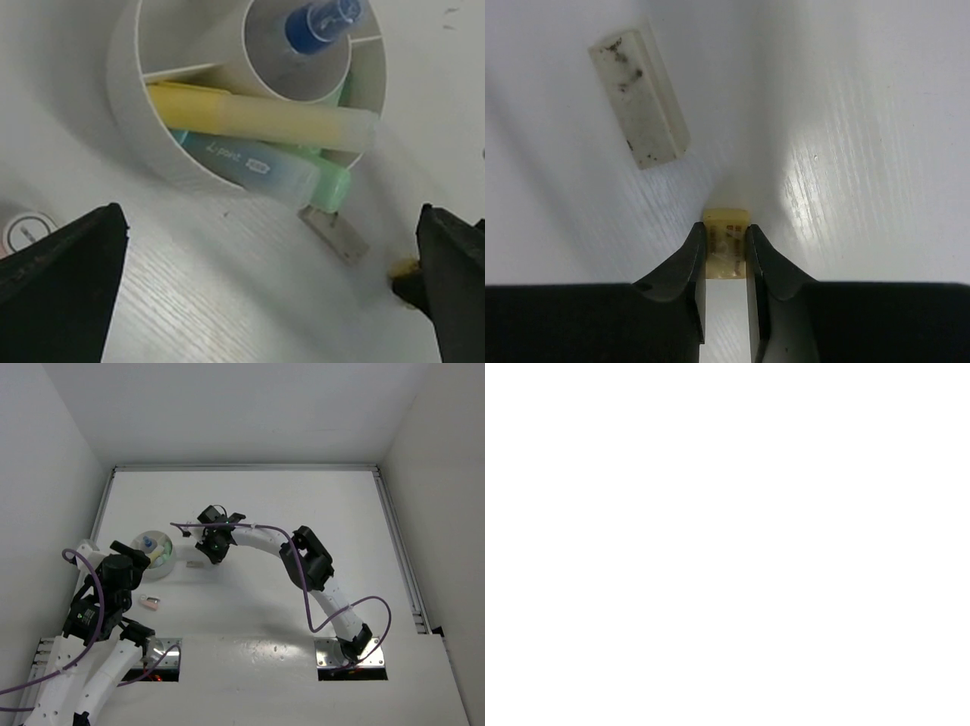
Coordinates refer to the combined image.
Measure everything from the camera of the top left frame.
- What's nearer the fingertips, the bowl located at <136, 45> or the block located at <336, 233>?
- From the fingertips, the nearer of the bowl located at <136, 45> and the block located at <336, 233> is the bowl.
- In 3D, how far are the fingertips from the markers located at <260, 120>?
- The markers located at <260, 120> lies roughly 124 mm from the fingertips.
